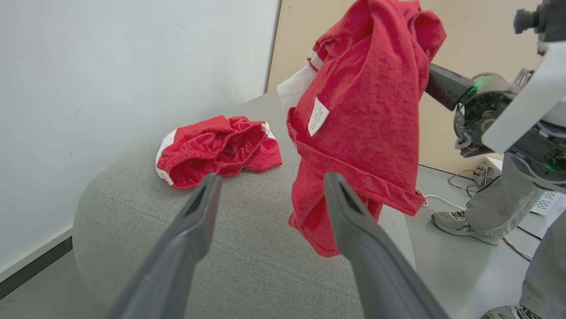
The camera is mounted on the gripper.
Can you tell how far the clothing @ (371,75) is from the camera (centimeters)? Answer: 19.0 cm.
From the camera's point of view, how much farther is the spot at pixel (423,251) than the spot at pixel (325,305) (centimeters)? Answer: 60.9 cm.
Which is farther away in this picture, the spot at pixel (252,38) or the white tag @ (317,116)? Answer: The spot at pixel (252,38).
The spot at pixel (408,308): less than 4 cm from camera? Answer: No.
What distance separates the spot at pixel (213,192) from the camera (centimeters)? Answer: 9.3 cm.
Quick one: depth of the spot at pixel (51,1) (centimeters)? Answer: 42.7 cm.
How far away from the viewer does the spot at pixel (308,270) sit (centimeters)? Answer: 33.0 cm.
